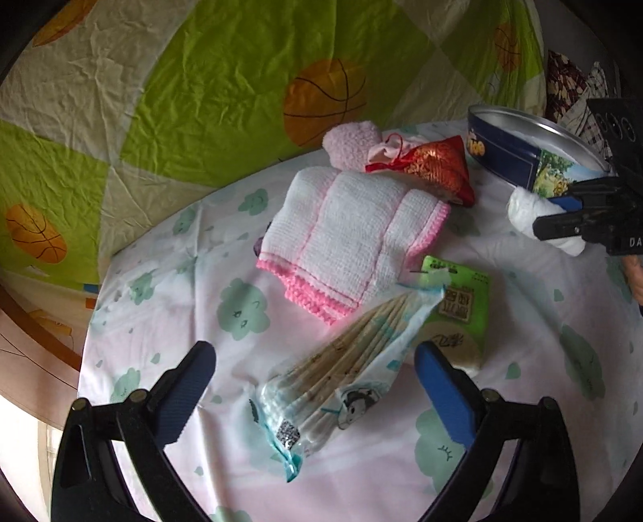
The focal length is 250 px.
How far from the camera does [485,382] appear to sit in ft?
0.370

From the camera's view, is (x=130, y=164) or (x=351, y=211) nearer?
(x=351, y=211)

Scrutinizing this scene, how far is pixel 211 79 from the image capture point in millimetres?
215

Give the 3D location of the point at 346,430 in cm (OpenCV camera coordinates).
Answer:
(1.8, 8.9, 11.9)

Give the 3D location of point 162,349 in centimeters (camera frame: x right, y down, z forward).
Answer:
(-13.8, 6.9, 18.5)

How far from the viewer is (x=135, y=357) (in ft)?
0.609

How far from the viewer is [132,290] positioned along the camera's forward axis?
10.05 inches

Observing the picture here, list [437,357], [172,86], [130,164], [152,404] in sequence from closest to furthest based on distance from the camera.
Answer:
[152,404] → [437,357] → [172,86] → [130,164]

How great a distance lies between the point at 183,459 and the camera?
0.116 m

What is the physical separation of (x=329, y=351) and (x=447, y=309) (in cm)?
7.1

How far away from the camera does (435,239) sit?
15.4 cm

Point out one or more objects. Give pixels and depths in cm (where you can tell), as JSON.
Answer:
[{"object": "red embroidered pouch", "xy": [438, 165], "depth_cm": 21.0}, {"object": "green tissue pack", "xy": [458, 309], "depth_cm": 12.2}, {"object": "pink fluffy sock", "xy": [354, 141], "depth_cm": 25.7}, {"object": "basketball-print quilt", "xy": [201, 80], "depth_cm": 21.1}, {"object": "folded pink-edged white towel", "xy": [350, 237], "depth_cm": 15.3}, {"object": "open tin", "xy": [531, 149]}]

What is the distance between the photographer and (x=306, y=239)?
0.518 ft

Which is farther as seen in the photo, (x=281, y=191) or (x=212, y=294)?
(x=281, y=191)

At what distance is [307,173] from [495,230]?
0.182m

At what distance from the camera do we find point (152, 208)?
1.045 ft

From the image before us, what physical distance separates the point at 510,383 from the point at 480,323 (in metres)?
0.050

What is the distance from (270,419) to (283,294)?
0.110 metres
